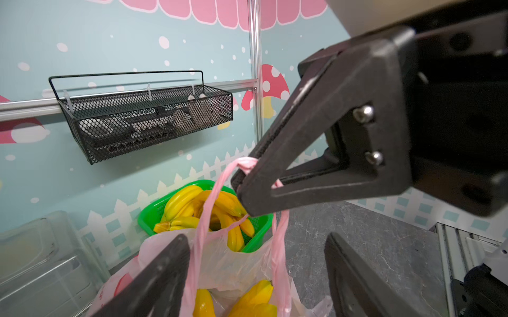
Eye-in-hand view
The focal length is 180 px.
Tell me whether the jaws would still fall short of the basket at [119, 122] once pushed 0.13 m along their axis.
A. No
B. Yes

B. Yes

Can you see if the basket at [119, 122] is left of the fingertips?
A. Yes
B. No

A. Yes

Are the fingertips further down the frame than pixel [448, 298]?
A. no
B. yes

A. no

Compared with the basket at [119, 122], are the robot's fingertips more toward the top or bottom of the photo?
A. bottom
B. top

A. bottom

